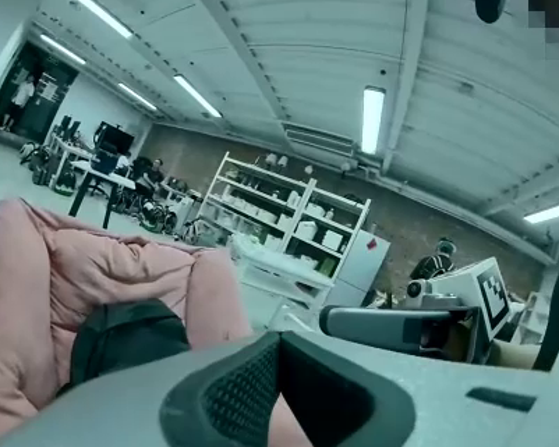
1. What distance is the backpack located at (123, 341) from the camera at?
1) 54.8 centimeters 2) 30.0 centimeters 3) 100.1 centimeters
2
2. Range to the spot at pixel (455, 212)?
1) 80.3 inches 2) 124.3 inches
2
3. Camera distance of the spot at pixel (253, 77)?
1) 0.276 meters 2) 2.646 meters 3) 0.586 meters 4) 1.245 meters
2
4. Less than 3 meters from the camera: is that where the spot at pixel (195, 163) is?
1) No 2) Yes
1
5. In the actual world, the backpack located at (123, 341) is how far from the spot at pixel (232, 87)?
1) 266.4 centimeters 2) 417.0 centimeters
2
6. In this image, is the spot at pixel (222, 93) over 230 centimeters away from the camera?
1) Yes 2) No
1
